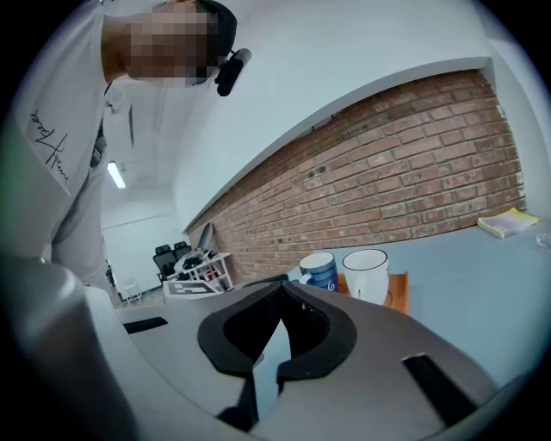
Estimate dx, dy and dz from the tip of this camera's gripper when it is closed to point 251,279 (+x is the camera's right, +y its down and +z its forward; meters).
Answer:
(-0.311, 0.601, 1.253)

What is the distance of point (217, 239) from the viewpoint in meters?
1.763

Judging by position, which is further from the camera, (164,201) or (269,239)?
(164,201)

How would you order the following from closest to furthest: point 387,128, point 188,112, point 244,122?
1. point 387,128
2. point 244,122
3. point 188,112

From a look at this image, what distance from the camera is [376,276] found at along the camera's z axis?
163 millimetres

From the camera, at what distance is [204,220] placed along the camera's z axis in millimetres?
1967

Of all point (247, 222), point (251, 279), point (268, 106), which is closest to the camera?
point (268, 106)

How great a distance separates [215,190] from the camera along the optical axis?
1.186 m

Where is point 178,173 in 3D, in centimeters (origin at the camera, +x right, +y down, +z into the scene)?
(-218.5, -100.7, 230.0)

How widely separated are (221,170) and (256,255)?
827 millimetres

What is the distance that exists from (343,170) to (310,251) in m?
0.505

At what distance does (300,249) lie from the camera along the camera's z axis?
0.837m

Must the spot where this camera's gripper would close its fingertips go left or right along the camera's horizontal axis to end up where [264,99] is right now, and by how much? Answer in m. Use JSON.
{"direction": "left", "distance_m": 0.085}

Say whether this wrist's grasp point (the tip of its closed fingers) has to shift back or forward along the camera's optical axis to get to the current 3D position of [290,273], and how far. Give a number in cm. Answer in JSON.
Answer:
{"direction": "forward", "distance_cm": 46.7}

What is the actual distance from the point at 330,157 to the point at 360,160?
0.149 meters

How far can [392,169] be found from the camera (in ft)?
1.417

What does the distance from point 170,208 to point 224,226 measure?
3.107m

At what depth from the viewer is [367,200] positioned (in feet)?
1.748

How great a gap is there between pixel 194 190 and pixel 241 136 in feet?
4.405

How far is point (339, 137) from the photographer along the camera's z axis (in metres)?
0.538

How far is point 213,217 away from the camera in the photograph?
168.6 cm

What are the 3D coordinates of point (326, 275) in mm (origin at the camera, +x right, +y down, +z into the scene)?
(87, 103, 228)

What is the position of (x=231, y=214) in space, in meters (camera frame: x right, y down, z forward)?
(-0.523, -0.059, 1.333)

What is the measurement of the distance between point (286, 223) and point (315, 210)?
23.4 centimetres

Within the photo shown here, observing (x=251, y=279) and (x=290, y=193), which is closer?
(x=290, y=193)

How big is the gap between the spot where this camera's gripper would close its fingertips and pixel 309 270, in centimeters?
15.2

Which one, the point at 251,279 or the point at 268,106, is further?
the point at 251,279
